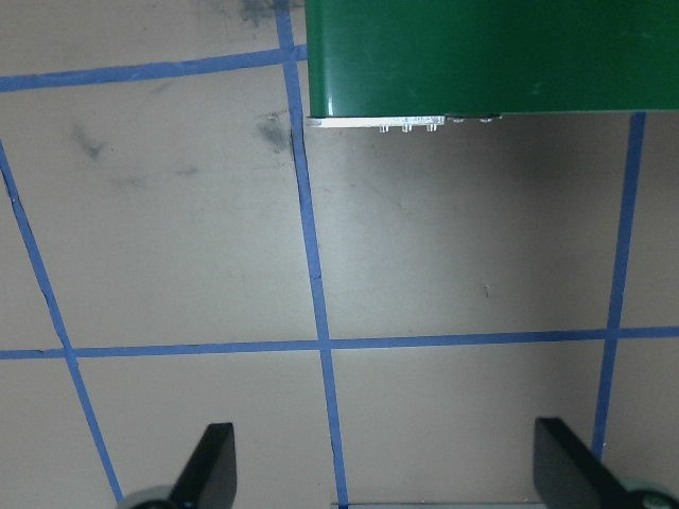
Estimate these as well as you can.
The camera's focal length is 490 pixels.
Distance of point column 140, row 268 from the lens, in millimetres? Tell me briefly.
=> That's 419 mm.
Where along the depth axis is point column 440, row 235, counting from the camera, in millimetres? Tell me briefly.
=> Maybe 386 mm.
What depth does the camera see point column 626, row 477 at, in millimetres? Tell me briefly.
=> It's about 458 mm away.
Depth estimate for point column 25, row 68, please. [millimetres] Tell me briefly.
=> Estimated at 365 mm.
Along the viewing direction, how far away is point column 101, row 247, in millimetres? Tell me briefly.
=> Depth: 415 mm.
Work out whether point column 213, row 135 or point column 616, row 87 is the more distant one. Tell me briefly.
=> Point column 213, row 135 sits farther back.
